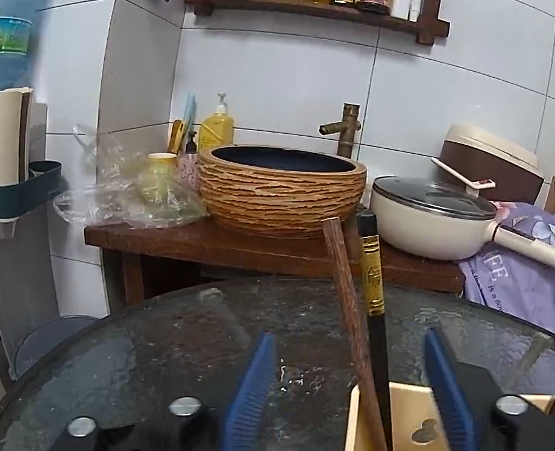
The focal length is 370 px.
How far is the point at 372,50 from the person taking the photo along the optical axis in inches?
38.45

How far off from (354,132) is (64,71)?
0.767 metres

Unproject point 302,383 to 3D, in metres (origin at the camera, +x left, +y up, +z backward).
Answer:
(-0.022, -0.167, -0.367)

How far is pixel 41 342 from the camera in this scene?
27.78 inches

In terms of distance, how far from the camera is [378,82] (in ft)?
3.294

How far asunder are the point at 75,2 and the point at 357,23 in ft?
2.537

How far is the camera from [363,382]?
0.470 feet

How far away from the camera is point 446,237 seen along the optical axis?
66.0 centimetres

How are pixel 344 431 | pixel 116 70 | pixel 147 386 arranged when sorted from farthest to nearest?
pixel 116 70 → pixel 147 386 → pixel 344 431

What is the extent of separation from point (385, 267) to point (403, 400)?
0.536m

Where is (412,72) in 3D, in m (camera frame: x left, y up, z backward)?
(-0.383, 0.464, -0.980)

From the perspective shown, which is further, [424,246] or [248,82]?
[248,82]

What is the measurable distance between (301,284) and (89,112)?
579 mm

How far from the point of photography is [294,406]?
1.094 feet

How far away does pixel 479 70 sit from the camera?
94.7 centimetres

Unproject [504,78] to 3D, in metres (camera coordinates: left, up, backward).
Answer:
(-0.692, 0.482, -0.942)

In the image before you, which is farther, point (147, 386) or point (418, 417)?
point (147, 386)

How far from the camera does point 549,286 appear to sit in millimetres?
585

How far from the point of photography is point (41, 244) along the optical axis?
779mm

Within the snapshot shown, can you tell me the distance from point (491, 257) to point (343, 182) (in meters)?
0.351

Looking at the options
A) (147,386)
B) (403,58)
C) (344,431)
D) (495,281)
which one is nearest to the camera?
(344,431)

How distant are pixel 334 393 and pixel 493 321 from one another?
1.039ft

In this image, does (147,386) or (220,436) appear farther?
(147,386)
